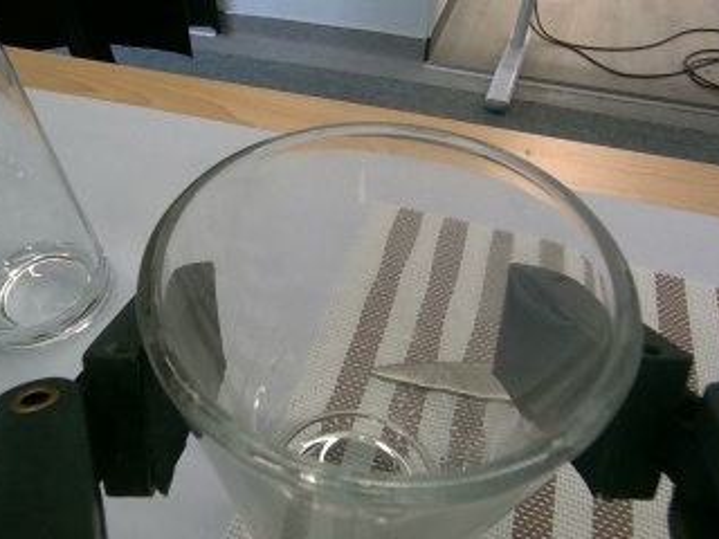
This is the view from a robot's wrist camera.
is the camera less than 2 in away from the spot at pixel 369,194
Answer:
No.
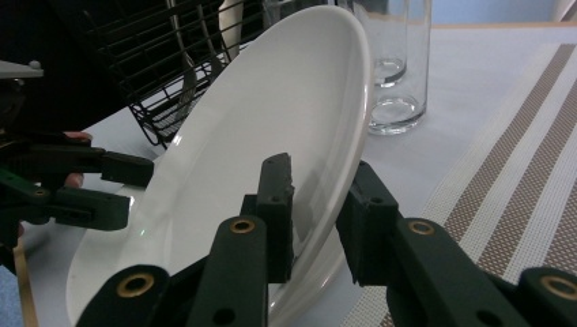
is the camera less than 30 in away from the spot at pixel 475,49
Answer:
Yes.
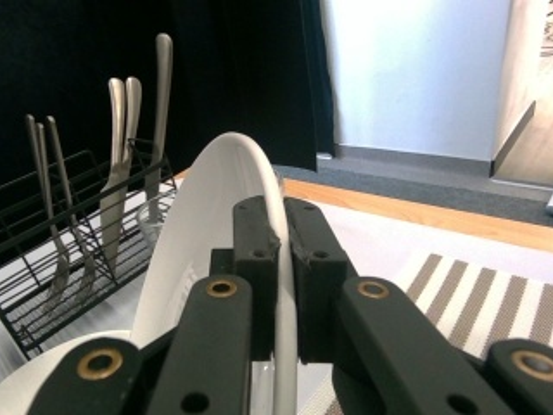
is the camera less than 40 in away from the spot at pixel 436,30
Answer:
No.
